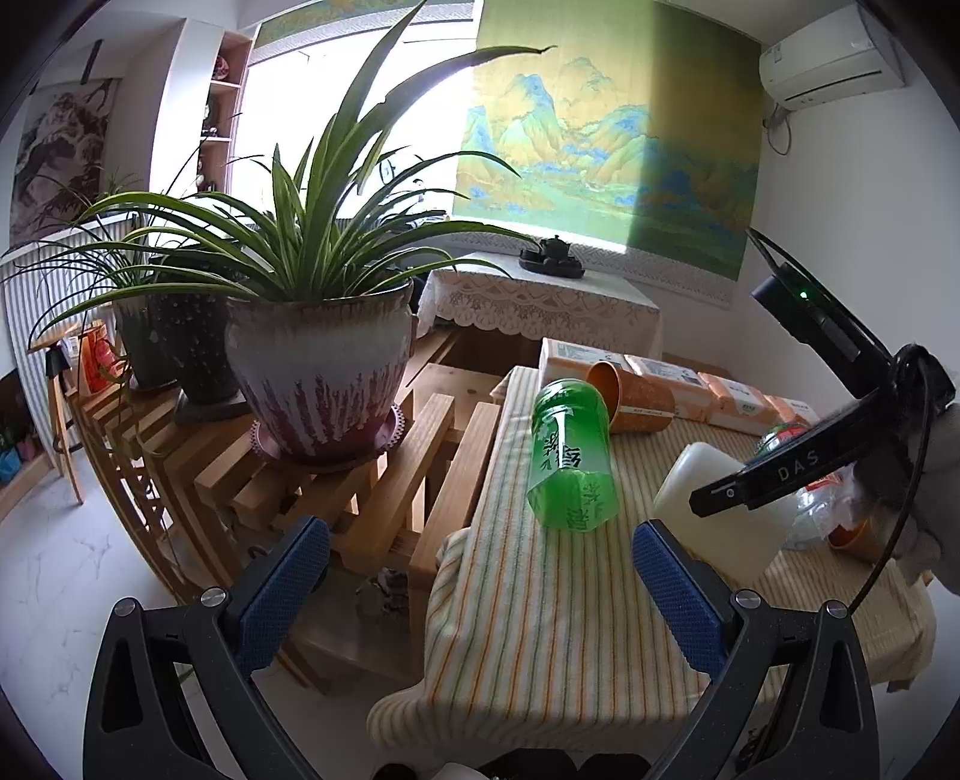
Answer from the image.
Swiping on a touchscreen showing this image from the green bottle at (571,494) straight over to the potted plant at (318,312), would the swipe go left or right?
left
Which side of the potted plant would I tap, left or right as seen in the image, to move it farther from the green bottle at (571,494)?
right
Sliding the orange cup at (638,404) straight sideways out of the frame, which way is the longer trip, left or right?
left
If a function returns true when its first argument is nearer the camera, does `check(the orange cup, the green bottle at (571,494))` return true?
no
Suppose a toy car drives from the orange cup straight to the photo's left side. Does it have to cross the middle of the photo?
yes
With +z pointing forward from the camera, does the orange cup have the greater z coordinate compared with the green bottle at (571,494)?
yes
